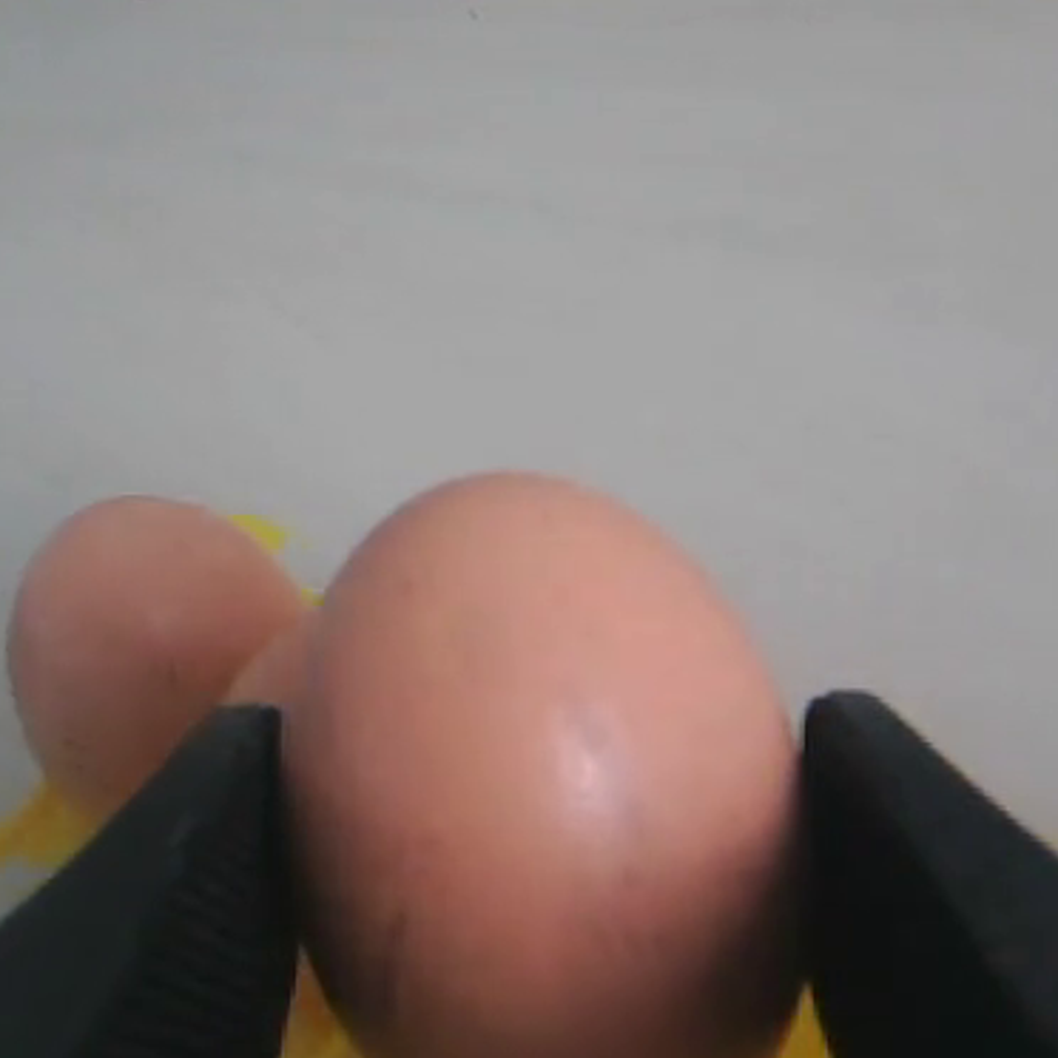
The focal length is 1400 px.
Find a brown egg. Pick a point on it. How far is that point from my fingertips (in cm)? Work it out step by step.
Where the fingertips would meet: at (542, 807), depth: about 12.0 cm
Brown egg: at (538, 740), depth: about 9.9 cm
Ahead = object depth - fingertip depth = 9.9 - 12.0 = -2.1 cm
Right of the fingertips: about -0.1 cm
Down from the fingertips: about -1.1 cm
Straight-line distance = sqrt(ahead^2 + right^2 + down^2) = sqrt((-2.1)^2 + (-0.1)^2 + (-1.1)^2) = 2.4 cm
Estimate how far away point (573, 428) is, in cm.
28.4
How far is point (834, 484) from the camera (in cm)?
24.6
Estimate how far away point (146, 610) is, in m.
0.187
